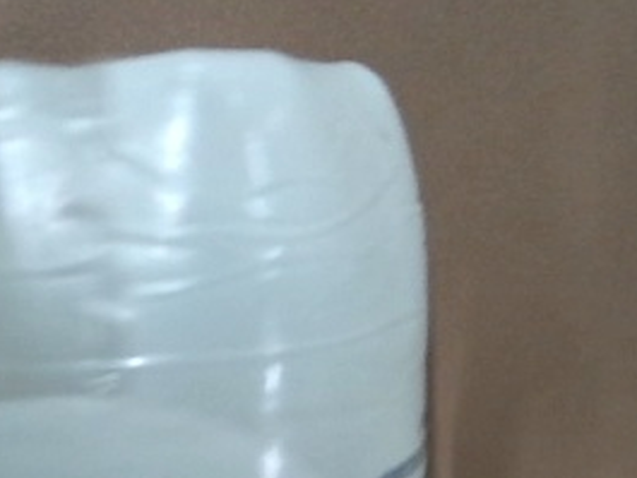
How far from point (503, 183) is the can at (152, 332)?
0.091 m

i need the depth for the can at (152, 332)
0.101 m

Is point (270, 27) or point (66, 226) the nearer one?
point (66, 226)

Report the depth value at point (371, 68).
0.170 m

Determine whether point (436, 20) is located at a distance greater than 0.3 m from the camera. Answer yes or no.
no

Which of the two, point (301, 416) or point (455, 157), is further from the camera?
point (455, 157)

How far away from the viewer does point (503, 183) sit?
0.174 m

